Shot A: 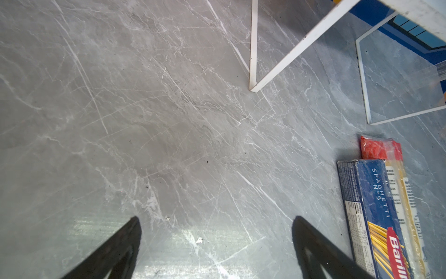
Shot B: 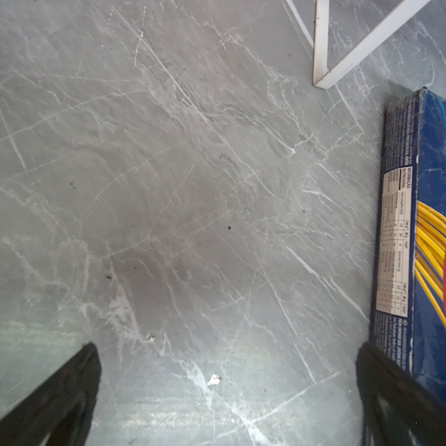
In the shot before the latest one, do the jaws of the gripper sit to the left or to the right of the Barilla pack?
left
